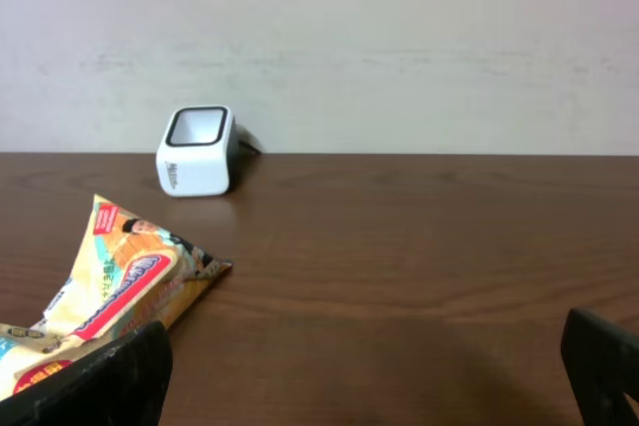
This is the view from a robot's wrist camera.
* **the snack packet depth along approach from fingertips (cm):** 17.0
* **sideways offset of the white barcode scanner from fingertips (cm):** left by 19.8
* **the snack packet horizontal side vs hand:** left
